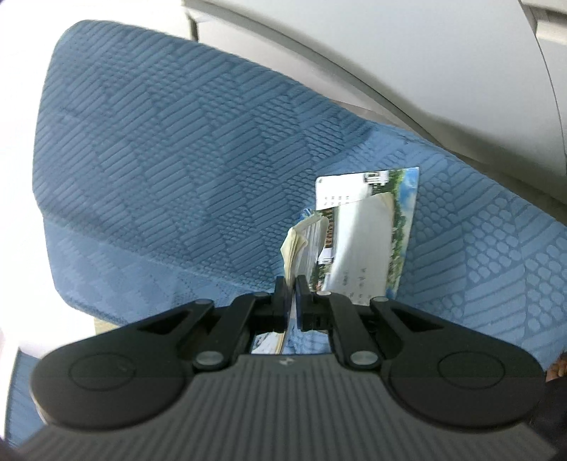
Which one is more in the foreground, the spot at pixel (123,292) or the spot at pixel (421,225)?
The spot at pixel (421,225).
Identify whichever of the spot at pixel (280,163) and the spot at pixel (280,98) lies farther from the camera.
The spot at pixel (280,163).
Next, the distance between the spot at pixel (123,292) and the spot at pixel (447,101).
73.7 centimetres.
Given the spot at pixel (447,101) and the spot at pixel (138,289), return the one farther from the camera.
The spot at pixel (138,289).
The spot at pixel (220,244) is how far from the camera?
43.0 centimetres.
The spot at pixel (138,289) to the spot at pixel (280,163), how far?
43.0 centimetres.
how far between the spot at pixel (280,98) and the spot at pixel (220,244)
25.2 centimetres.
